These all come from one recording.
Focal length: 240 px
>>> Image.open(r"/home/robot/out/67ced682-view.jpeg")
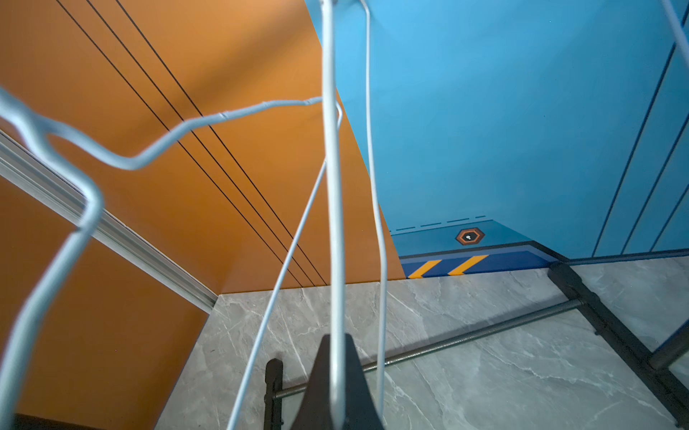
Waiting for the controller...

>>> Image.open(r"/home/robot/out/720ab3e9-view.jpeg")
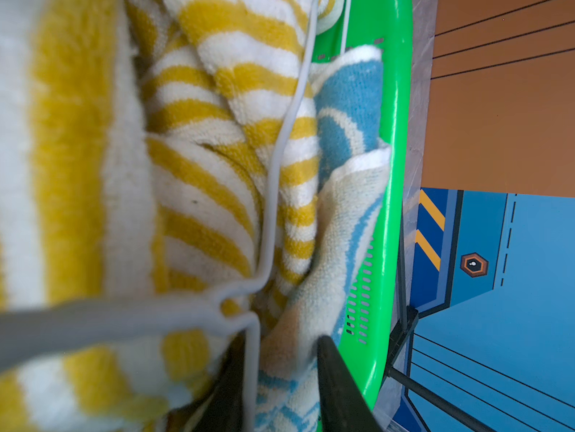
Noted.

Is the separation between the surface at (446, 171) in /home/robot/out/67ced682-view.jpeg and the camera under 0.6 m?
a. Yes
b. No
a
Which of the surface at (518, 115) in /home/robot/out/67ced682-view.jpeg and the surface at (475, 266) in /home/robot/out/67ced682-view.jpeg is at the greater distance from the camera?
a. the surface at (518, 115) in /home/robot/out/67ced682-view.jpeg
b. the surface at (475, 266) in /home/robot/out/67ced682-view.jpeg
b
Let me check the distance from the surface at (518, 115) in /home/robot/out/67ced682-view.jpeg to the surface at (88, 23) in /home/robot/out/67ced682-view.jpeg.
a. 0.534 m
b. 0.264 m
a
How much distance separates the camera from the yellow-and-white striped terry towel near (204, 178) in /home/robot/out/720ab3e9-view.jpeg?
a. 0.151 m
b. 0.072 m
b
